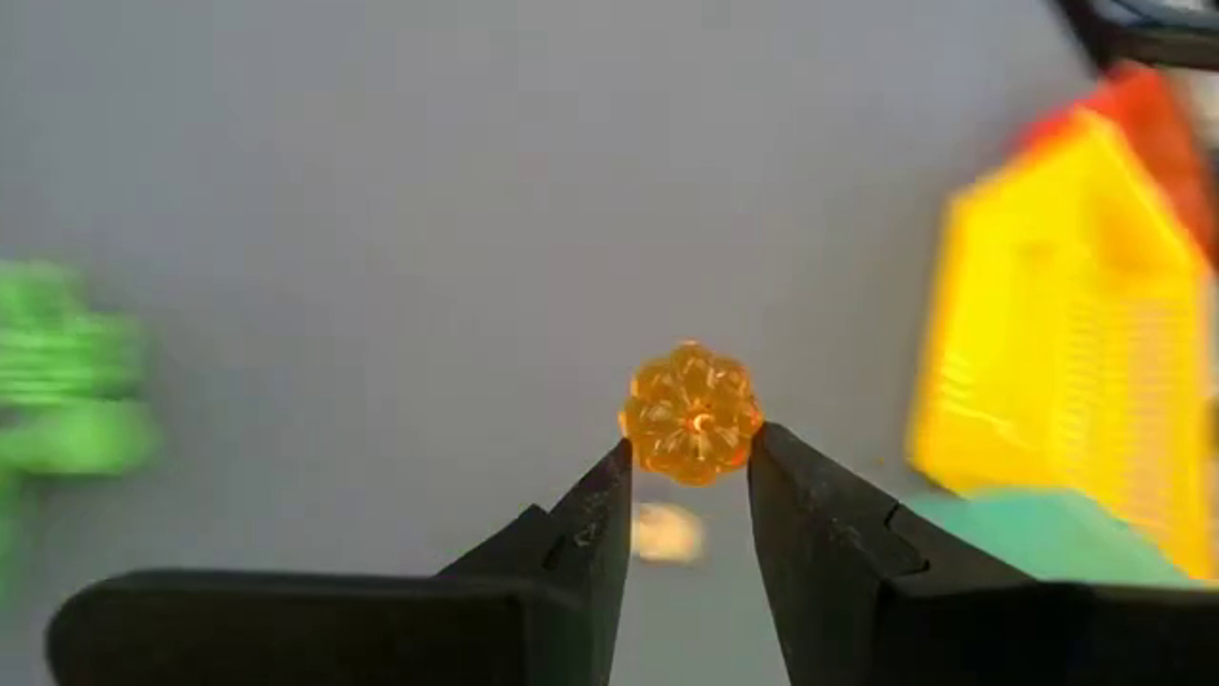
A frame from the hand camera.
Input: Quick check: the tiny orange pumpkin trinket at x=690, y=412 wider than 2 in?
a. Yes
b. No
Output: b. No
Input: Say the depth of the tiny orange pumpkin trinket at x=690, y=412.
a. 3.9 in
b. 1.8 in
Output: a. 3.9 in
